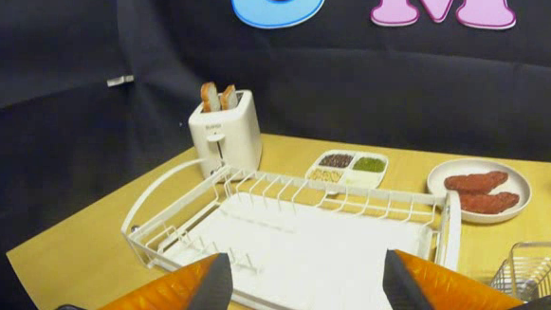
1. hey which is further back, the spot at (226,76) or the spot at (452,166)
the spot at (226,76)
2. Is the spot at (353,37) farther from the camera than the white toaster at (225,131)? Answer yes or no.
yes
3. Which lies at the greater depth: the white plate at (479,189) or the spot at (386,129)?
the spot at (386,129)
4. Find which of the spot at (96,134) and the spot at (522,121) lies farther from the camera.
the spot at (96,134)
